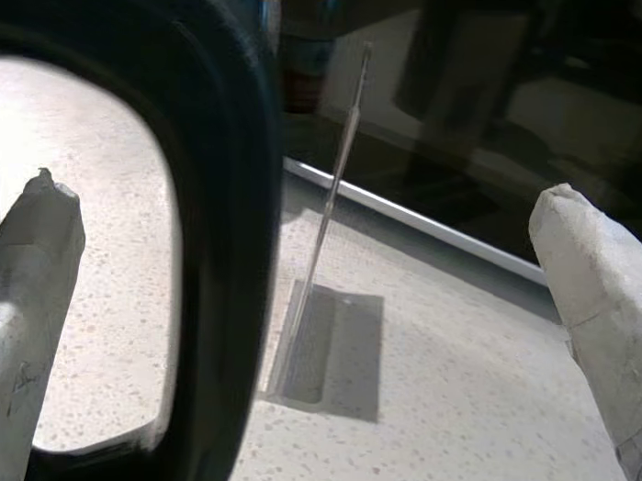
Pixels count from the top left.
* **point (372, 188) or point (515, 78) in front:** Point (515, 78)
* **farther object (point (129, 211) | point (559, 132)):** Point (129, 211)
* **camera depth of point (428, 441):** 0.305 m
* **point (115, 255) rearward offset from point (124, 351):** 0.064 m
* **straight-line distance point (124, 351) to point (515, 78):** 0.261 m
